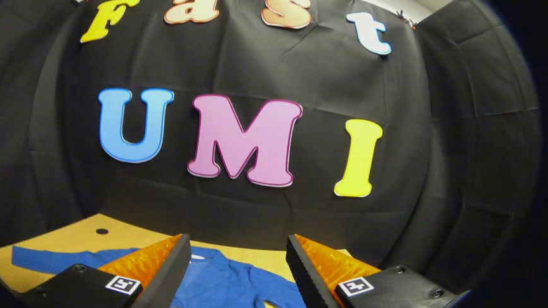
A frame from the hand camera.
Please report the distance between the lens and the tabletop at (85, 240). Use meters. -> 0.406
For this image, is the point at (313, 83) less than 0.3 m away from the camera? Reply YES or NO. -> NO.
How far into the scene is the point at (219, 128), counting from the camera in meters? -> 0.623
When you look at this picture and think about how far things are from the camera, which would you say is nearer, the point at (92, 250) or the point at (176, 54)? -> point at (92, 250)
